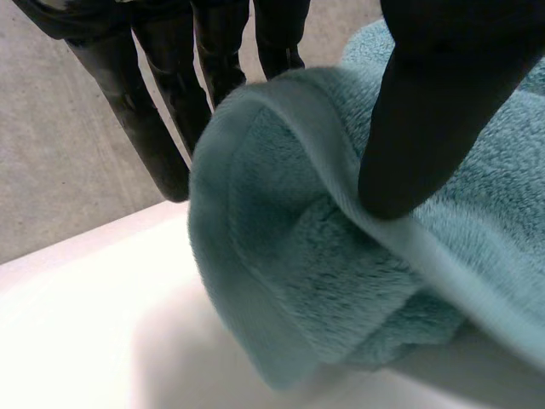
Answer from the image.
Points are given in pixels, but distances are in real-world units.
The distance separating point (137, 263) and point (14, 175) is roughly 29 cm.
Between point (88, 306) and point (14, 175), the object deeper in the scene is point (14, 175).
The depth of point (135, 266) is 38 cm.
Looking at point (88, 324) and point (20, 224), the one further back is point (20, 224).
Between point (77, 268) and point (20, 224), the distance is 19 cm.
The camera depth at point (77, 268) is 41 cm.
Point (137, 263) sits 39 cm from the camera.
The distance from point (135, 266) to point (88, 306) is 7 cm.
